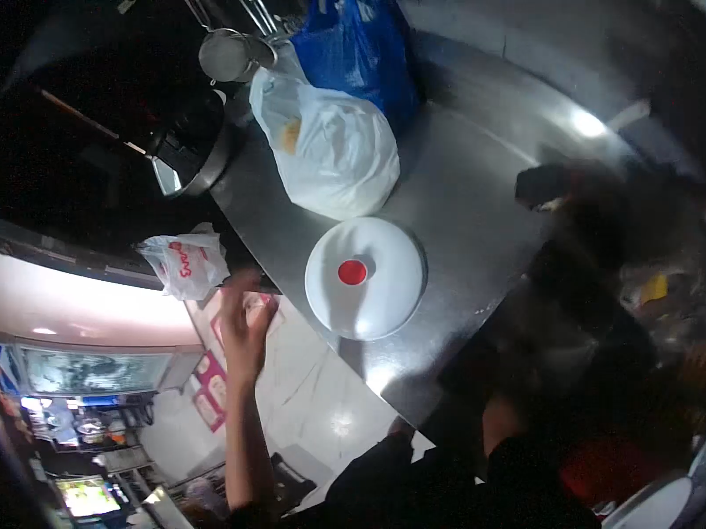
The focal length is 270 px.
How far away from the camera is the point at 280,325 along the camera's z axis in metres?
1.651

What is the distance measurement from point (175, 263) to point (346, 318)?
65.5 centimetres

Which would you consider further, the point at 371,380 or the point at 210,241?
the point at 210,241

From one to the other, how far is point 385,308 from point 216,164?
0.822 meters

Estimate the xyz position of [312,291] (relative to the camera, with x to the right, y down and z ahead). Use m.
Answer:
(-0.093, 0.060, 0.612)

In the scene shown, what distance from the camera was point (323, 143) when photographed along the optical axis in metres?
0.404

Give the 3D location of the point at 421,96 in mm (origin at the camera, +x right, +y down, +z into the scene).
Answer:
(153, -400, 540)

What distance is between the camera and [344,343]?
1.918 ft

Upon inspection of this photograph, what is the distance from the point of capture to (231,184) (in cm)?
84.4

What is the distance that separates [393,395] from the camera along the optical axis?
532 millimetres

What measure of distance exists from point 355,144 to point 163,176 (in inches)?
26.99

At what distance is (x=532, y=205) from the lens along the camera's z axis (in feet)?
1.623

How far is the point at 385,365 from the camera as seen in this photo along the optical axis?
0.549m

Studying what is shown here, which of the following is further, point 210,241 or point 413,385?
point 210,241

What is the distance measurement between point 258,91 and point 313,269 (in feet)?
1.368

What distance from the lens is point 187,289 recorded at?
839 mm

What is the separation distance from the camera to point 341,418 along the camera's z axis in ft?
4.504

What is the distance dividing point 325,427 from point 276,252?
1.221m

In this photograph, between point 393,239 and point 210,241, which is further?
point 210,241

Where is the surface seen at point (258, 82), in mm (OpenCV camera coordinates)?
(-210, -376, 449)

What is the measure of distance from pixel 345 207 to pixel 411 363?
0.365 meters
